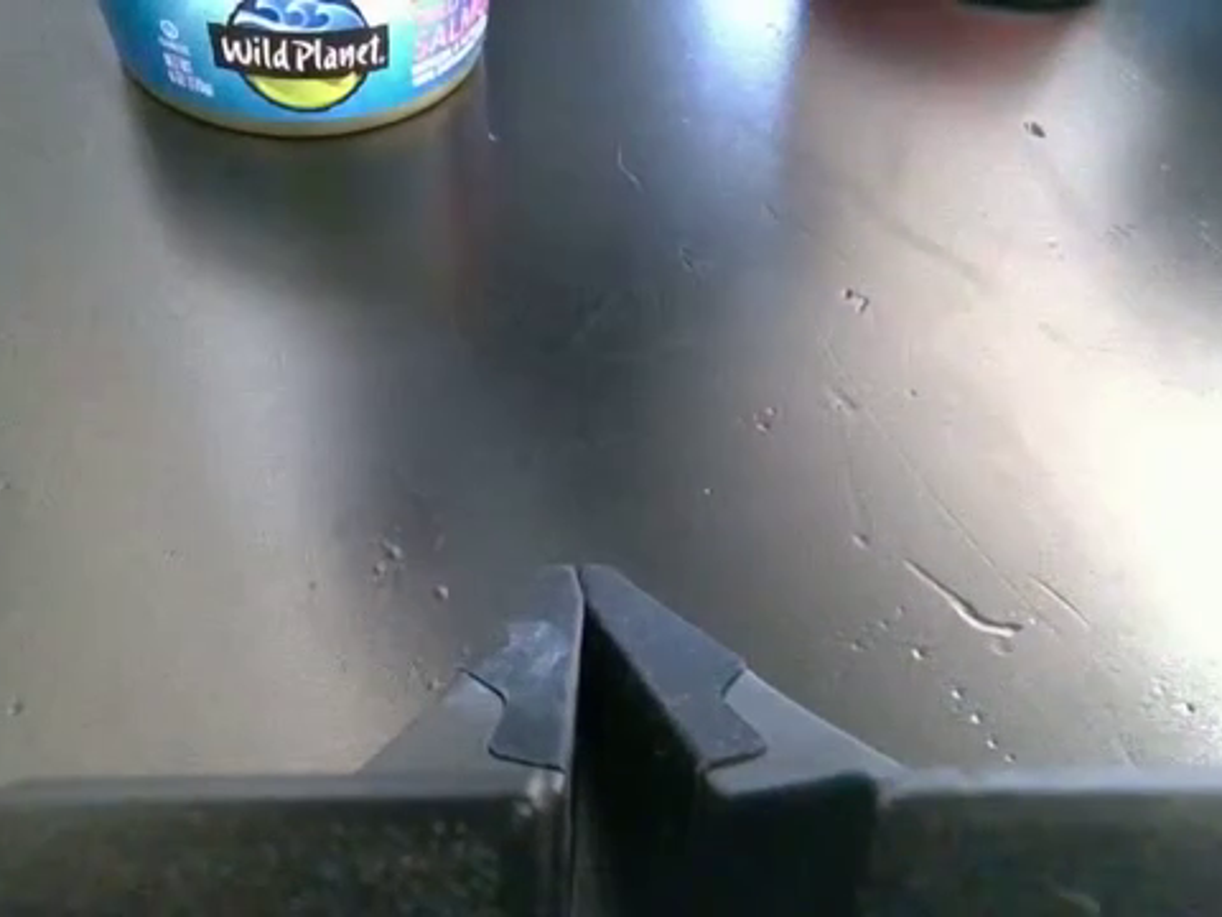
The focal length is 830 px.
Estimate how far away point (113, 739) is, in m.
0.09
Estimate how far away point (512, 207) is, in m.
0.15
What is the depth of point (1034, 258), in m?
0.15
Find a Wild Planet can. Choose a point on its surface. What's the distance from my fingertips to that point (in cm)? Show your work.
Where the fingertips would meet: pixel (582, 602), depth ≈ 10.9 cm
Wild Planet can: pixel (304, 67), depth ≈ 14.6 cm
Forward = object depth − fingertip depth = 14.6 − 10.9 = 3.7 cm
Right of the fingertips ≈ -4.6 cm
Down from the fingertips ≈ -8.8 cm
Straight-line distance = √(forward² + right² + down²) = √(3.7² + (-4.6)² + (-8.8)²) = 10.6 cm
